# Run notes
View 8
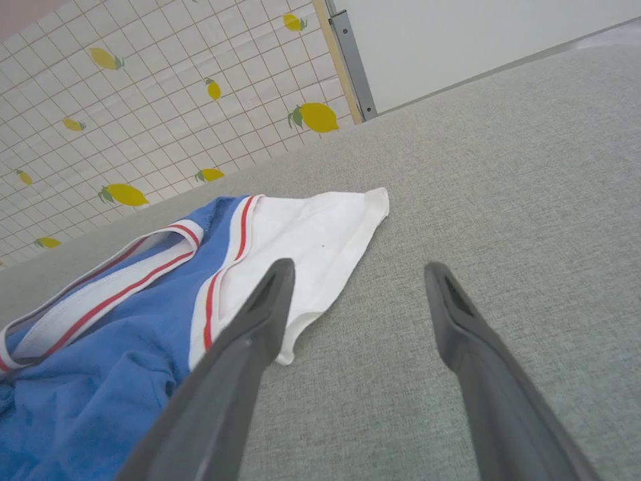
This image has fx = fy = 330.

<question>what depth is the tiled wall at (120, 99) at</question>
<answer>Roughly 792 millimetres.</answer>
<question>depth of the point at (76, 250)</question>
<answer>Roughly 398 millimetres.</answer>
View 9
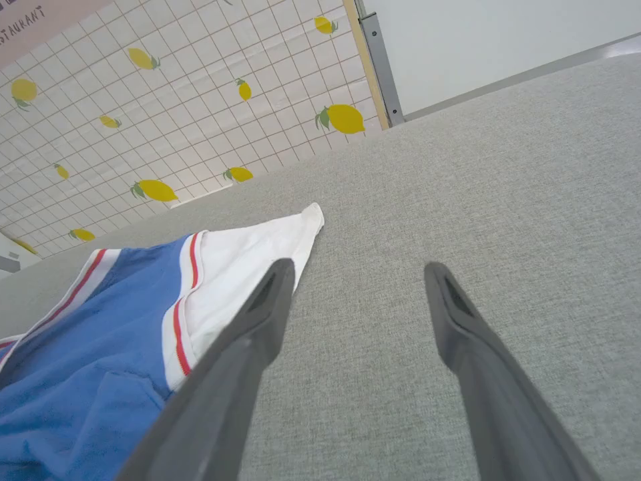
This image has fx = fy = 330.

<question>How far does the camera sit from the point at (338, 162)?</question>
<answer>Roughly 342 millimetres.</answer>
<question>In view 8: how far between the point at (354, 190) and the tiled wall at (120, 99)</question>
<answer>Roughly 782 millimetres.</answer>
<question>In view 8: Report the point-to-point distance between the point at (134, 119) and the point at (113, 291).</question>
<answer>Roughly 730 millimetres.</answer>
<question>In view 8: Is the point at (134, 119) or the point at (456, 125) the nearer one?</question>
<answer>The point at (456, 125).</answer>
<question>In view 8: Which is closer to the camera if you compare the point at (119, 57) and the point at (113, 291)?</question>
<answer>The point at (113, 291).</answer>
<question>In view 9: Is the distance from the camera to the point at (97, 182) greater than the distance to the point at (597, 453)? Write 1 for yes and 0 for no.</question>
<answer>1</answer>
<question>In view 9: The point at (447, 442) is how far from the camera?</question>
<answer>Roughly 130 millimetres.</answer>
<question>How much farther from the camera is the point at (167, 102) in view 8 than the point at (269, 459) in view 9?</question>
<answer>643 millimetres.</answer>
